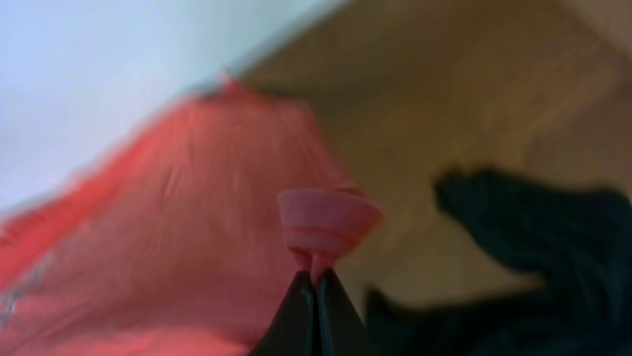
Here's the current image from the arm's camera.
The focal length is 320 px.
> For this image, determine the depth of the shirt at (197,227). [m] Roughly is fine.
About 0.44 m.
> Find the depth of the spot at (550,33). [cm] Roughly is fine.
40 cm, roughly.
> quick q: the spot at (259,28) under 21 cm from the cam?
No
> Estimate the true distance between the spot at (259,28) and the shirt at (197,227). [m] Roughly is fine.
The distance is about 0.30 m.
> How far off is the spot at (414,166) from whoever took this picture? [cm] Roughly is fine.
Approximately 41 cm.
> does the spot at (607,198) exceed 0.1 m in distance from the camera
Yes
